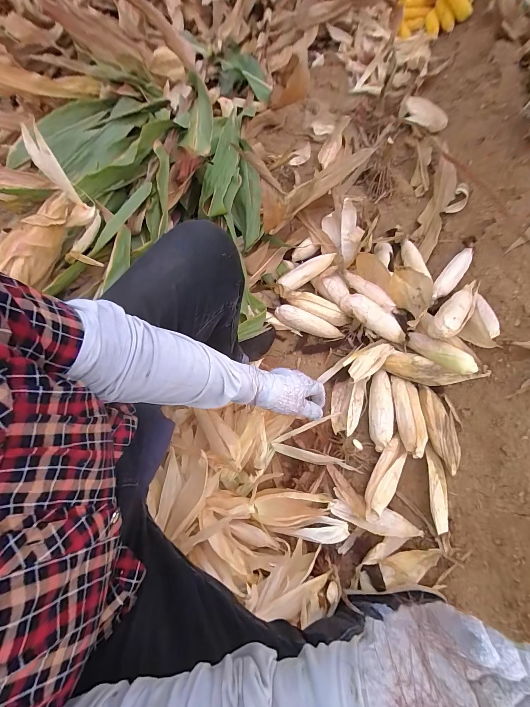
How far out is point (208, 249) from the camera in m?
0.413

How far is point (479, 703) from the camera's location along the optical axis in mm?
206

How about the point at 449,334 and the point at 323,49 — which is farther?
the point at 323,49

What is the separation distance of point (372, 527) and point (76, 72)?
162.4 centimetres

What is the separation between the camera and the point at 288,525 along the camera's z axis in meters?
0.675

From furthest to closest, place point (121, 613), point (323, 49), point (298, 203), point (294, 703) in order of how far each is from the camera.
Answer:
point (323, 49) > point (298, 203) > point (121, 613) > point (294, 703)

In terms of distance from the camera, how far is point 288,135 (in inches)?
46.47

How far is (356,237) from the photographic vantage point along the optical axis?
837 millimetres

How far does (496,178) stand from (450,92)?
553 millimetres

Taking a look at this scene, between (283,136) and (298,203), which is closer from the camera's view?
(298,203)

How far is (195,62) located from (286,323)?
38.76 inches

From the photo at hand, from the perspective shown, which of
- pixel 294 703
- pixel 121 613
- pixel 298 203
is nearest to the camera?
pixel 294 703

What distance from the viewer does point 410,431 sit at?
0.752 metres

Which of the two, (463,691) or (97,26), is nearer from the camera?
(463,691)

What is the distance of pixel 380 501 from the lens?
2.292 ft

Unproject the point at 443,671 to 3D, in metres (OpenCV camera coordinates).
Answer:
(0.125, 0.223, 0.210)

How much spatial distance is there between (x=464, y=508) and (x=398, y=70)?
174.0 centimetres

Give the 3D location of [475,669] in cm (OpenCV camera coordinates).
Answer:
(14.7, 22.0, 20.9)

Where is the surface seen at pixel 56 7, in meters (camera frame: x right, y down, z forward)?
(-0.733, -1.216, 1.053)

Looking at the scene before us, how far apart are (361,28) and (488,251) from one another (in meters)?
1.470

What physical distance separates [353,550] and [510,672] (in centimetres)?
58.1

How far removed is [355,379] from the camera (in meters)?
0.800

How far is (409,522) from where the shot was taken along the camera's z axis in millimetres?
708
